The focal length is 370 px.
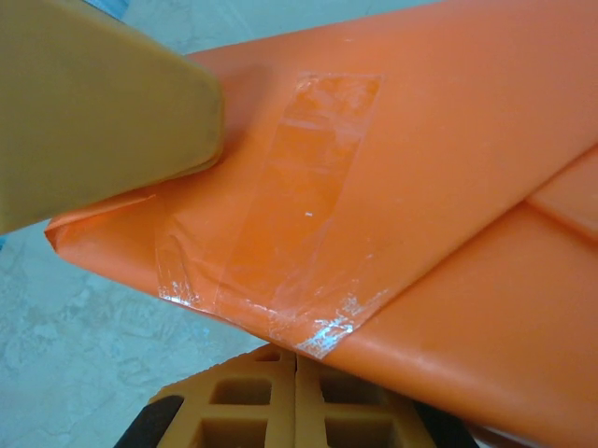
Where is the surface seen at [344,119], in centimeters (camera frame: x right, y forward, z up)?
(0.8, 6.0, 1.7)

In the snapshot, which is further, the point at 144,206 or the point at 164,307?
the point at 164,307

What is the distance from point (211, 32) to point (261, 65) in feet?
1.24

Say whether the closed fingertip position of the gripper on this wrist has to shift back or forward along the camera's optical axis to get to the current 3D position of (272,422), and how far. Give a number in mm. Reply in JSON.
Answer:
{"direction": "back", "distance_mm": 37}

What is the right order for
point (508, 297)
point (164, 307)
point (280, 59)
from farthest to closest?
1. point (164, 307)
2. point (280, 59)
3. point (508, 297)

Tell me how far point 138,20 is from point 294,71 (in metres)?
0.55

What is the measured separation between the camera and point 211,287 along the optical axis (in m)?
0.07

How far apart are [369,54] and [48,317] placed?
42.7 cm

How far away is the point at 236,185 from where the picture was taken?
69 mm

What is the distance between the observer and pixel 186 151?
6.3 cm

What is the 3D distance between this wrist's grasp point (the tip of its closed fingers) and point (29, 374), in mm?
386

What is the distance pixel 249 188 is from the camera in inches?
2.65

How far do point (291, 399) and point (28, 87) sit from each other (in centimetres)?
6.0

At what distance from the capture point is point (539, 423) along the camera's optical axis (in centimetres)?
4.1

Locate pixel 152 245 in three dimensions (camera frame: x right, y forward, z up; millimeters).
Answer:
(-30, 77, -5)

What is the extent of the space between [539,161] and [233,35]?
38.8cm

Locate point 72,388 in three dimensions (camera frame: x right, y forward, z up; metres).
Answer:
(-0.194, 0.314, -0.144)

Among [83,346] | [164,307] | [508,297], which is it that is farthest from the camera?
[83,346]

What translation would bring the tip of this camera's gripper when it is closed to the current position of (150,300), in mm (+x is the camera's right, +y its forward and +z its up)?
(-121, 208, -31)

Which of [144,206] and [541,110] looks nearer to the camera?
[541,110]

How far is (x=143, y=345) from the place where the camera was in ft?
0.94

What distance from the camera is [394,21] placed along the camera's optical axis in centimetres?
6.1

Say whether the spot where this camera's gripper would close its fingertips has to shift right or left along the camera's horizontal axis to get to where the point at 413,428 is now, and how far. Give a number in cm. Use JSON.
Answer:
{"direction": "right", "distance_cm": 1.7}

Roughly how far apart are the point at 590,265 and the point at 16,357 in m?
0.48

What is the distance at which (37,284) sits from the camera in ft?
1.33

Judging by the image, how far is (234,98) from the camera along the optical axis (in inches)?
2.97

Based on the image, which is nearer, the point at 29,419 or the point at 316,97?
the point at 316,97
